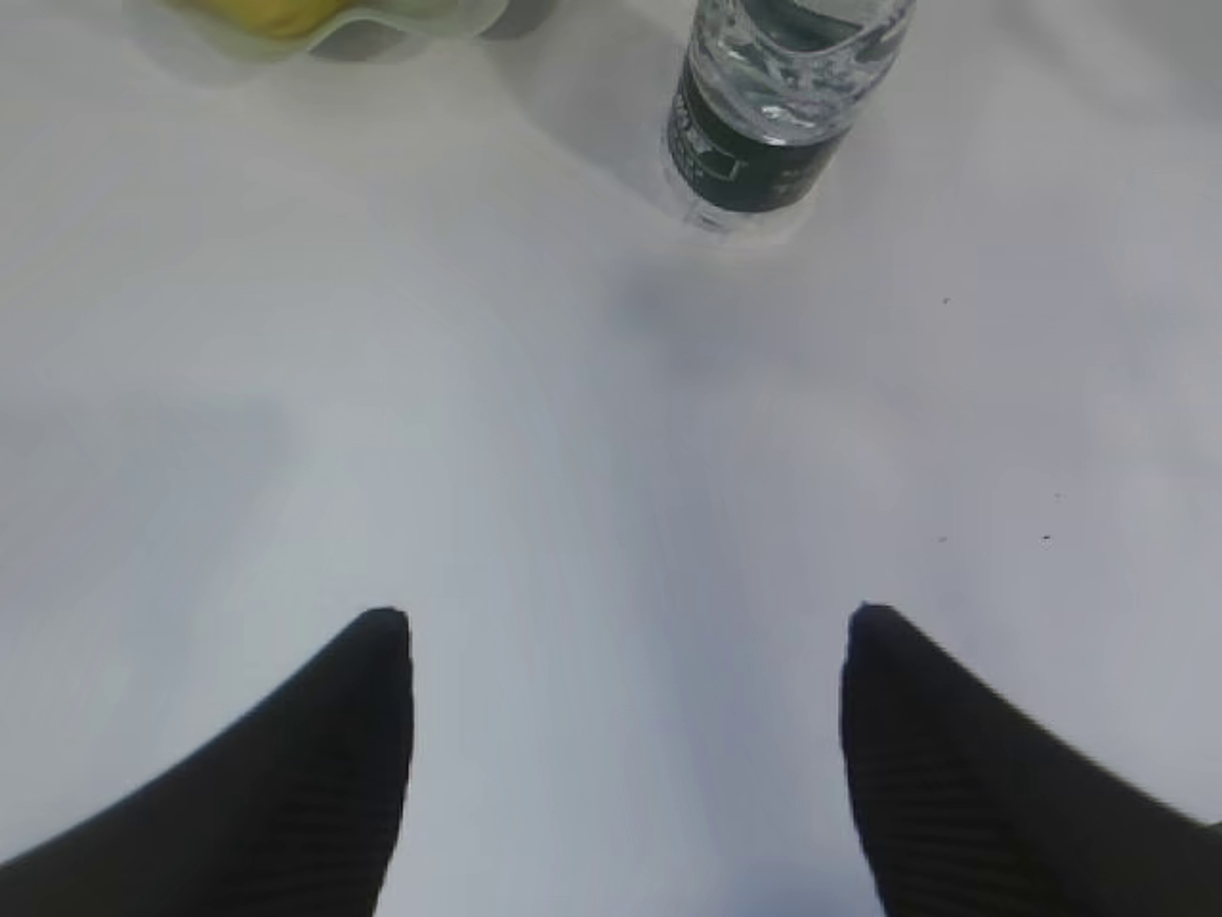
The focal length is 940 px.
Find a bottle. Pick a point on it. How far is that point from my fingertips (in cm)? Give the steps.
Where the fingertips would meet: pixel (629, 675), depth ≈ 12.0 cm
Bottle: pixel (778, 77), depth ≈ 26.9 cm
Forward = object depth - fingertip depth = 26.9 - 12.0 = 14.9 cm
Right of the fingertips ≈ 4.5 cm
Down from the fingertips ≈ -13.2 cm
Distance = sqrt(forward^2 + right^2 + down^2) = sqrt(14.9^2 + 4.5^2 + (-13.2)^2) = 20.4 cm
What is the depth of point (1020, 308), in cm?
38.0
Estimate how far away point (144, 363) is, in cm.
34.3
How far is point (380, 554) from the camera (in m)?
0.340
